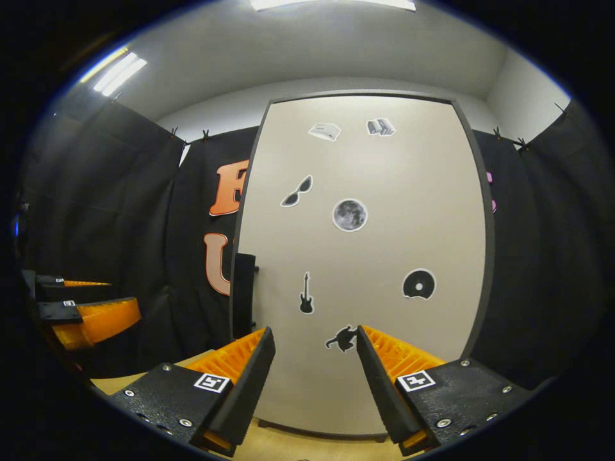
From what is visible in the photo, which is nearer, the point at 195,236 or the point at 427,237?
the point at 427,237

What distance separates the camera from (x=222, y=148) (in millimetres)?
856

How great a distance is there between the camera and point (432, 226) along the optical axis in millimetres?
248

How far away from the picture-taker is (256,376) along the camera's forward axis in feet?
0.282

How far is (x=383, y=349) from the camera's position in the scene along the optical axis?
102mm

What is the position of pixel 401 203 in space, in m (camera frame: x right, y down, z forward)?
(0.133, -0.044, 0.268)

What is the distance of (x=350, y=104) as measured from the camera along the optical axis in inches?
12.60

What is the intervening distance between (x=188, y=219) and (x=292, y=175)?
661mm

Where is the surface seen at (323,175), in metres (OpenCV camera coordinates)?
(0.025, -0.098, 0.312)

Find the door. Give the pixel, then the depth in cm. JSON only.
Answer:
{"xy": [364, 256], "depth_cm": 27.6}

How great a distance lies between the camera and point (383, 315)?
9.92 inches

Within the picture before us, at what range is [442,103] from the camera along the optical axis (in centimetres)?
26.0

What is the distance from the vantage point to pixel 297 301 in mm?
299

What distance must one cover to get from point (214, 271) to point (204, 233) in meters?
0.184

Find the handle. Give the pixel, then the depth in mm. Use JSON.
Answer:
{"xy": [245, 294], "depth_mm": 307}

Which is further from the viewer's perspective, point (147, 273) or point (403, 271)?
point (147, 273)

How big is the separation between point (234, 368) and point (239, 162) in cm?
89.4

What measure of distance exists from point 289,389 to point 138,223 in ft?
3.272

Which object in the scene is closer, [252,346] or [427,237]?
[252,346]
